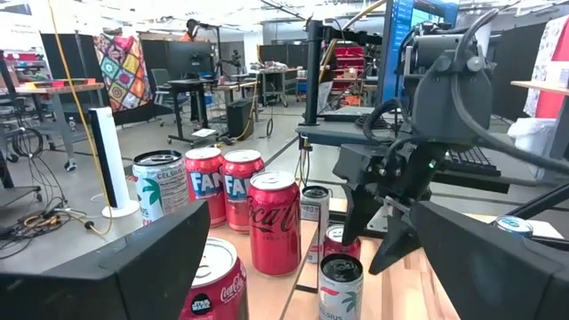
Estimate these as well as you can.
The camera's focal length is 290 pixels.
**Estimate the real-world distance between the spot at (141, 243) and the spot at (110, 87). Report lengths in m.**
5.85

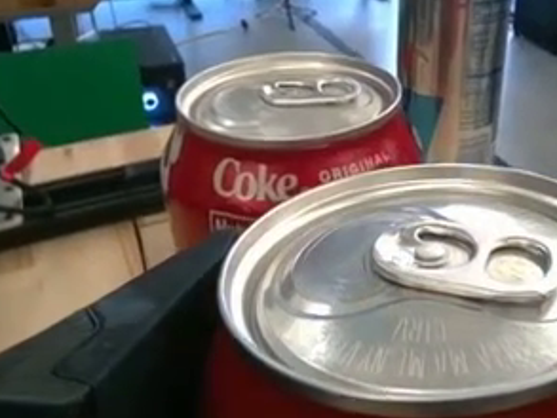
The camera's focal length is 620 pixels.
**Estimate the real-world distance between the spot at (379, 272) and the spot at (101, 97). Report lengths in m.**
1.57

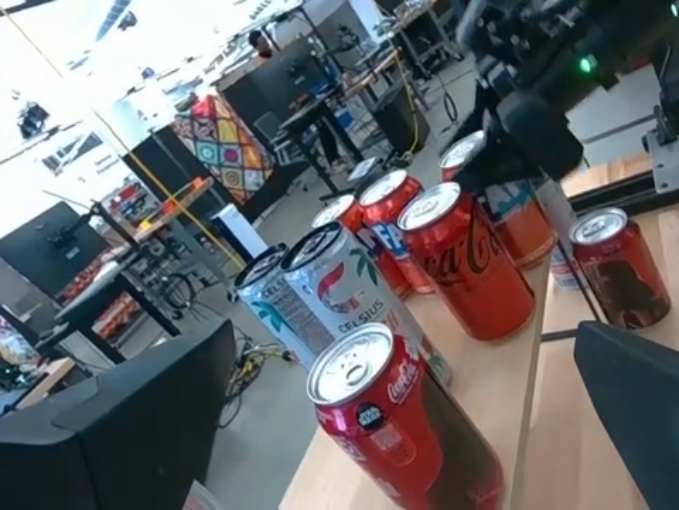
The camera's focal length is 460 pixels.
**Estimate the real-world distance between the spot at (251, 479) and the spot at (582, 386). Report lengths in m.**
1.99

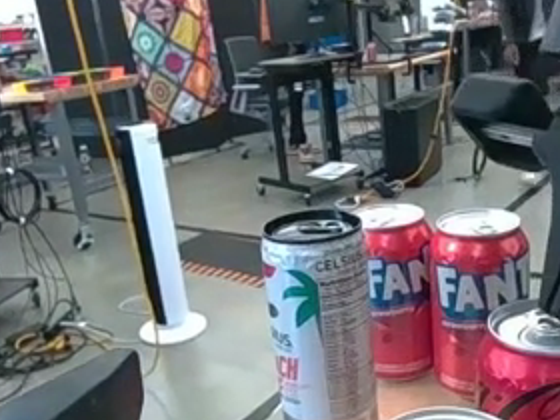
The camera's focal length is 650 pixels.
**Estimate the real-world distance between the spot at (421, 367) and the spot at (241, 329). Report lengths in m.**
2.40

